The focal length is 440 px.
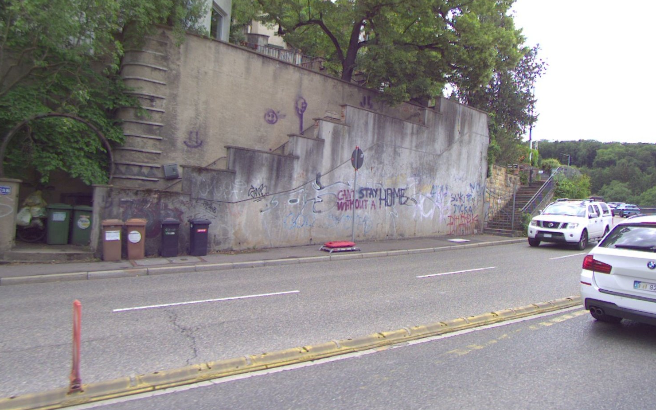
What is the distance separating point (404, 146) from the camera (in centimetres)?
1646

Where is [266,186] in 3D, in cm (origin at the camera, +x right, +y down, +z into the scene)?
(-180, -50, 1265)

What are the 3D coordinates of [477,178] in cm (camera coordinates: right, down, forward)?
(666, -112, 1970)

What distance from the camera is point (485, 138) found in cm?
1997

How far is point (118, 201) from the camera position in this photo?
1050 cm

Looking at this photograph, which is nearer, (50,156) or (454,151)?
(50,156)

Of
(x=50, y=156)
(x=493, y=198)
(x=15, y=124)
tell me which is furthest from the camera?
(x=493, y=198)

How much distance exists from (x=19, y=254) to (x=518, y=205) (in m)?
22.0

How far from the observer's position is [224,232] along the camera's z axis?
11909mm

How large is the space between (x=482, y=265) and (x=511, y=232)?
10.3m

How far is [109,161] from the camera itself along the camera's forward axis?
1240cm

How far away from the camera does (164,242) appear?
422 inches

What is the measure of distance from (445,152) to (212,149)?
9.62 meters

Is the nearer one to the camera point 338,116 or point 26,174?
point 26,174

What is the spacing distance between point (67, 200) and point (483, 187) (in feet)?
61.4

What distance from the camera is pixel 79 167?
35.2 feet

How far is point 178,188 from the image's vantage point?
11237 millimetres

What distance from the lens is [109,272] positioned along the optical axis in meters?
8.92

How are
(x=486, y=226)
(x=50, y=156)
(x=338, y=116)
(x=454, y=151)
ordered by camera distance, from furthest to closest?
(x=486, y=226) > (x=454, y=151) > (x=338, y=116) > (x=50, y=156)

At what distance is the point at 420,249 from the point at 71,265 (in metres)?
9.72

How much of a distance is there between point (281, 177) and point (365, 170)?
3.55 metres

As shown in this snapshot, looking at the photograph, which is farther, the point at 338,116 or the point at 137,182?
the point at 338,116

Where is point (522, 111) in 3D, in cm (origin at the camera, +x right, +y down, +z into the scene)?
(1369, -638, 3127)
